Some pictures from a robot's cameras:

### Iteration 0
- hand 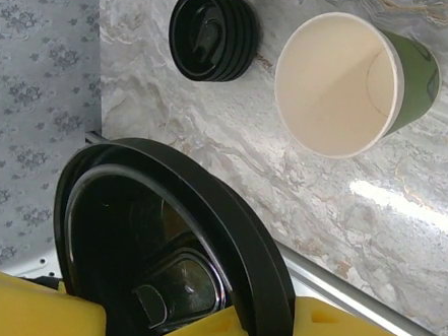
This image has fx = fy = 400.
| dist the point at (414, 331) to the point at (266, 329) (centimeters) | 33.3 |
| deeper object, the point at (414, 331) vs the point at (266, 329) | point at (414, 331) |

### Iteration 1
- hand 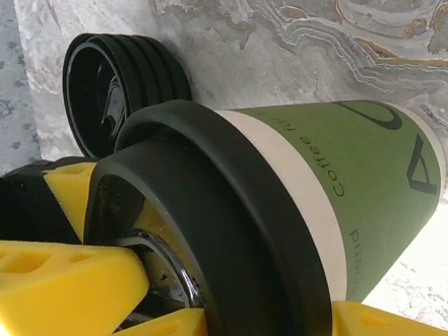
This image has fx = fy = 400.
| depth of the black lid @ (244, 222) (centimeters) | 8.5 |
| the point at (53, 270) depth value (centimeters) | 10.8 |
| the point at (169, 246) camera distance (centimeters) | 10.0 |

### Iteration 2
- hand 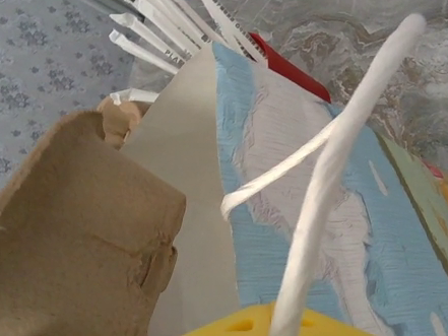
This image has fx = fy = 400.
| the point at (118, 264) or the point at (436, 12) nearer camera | point at (118, 264) |
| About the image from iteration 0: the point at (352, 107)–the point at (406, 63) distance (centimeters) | 8.7 |
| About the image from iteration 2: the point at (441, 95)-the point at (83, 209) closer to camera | point at (83, 209) |

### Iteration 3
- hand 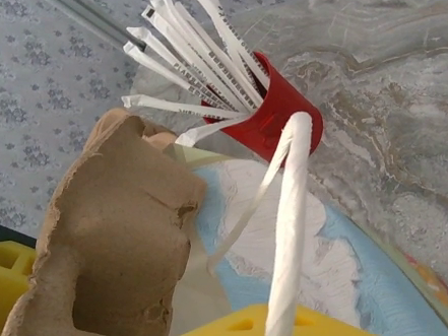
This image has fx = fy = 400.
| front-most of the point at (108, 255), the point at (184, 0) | point at (108, 255) |
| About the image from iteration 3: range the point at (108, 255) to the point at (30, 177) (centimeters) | 68.4 |

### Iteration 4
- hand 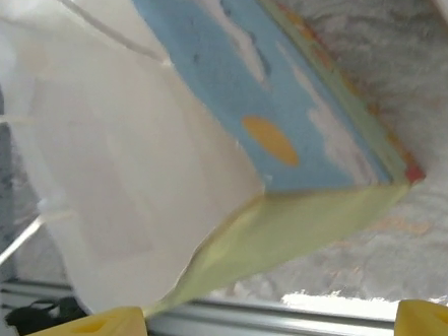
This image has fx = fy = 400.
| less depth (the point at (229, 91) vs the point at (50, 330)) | point at (50, 330) |
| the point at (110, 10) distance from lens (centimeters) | 25.0 |
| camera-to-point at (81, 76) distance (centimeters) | 26.2 |
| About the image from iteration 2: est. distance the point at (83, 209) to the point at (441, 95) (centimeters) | 34.6 |
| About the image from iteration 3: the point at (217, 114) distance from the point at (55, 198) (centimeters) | 31.8 |
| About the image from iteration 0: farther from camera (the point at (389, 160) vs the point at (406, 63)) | point at (389, 160) |
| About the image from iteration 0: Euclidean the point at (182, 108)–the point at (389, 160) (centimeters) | 29.3 |
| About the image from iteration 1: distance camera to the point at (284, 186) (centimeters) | 8.7 |
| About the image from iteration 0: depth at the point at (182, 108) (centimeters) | 53.5 |
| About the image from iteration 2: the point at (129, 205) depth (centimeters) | 12.9 |
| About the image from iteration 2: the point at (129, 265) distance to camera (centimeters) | 12.5 |
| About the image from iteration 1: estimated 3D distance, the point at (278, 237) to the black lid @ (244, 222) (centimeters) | 0.8 |
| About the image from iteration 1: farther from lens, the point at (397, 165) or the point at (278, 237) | point at (397, 165) |
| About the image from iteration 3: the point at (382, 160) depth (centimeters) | 40.8 |
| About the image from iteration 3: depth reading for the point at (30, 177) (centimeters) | 75.3 |
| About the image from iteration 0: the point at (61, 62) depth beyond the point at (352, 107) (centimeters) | 39.7 |
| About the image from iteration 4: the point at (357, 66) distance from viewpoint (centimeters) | 37.8 |
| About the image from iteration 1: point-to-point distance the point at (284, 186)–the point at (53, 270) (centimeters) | 6.6 |
